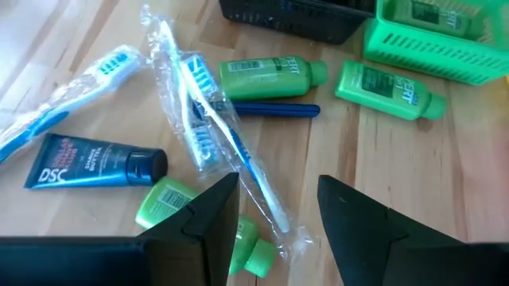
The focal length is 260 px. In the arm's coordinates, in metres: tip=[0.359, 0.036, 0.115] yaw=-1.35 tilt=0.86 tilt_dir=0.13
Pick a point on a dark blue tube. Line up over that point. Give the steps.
Dark blue tube: at (95, 162)
Spot straight below the gripper: (259, 229)
Offset right in the image ≈ -0.121 m
Offset up in the image ≈ 0.044 m
Image right, in the arm's axes = (cos(yaw), sin(yaw)) = (cos(-1.35), sin(-1.35)) = (0.219, -0.976)
Image up, in the arm's axes = (-sin(yaw), cos(yaw)) = (0.976, 0.219)
Move = offset right · image right + offset up · image up = -0.121 · (0.219, -0.976) + 0.044 · (0.976, 0.219) = (0.016, 0.128) m
Target = tip + move = (0.359, 0.036) + (0.016, 0.128) = (0.375, 0.164) m
Length of the move = √(0.016² + 0.128²) = 0.129 m
Lined up before moving (within 0.02 m)? 0.129 ≥ 0.02, so no
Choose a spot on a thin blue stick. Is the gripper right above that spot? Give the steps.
Thin blue stick: at (270, 110)
Spot straight below the gripper: (259, 229)
Offset right in the image ≈ 0.010 m
Offset up in the image ≈ 0.099 m
Image right, in the arm's axes = (cos(yaw), sin(yaw)) = (cos(-1.35), sin(-1.35)) = (0.219, -0.976)
Image up, in the arm's axes = (-sin(yaw), cos(yaw)) = (0.976, 0.219)
Move = offset right · image right + offset up · image up = 0.010 · (0.219, -0.976) + 0.099 · (0.976, 0.219) = (0.099, 0.012) m
Target = tip + move = (0.359, 0.036) + (0.099, 0.012) = (0.458, 0.048) m
Length of the move = √(0.099² + 0.012²) = 0.100 m
Lined up (within 0.02 m)? 0.100 ≥ 0.02, so no
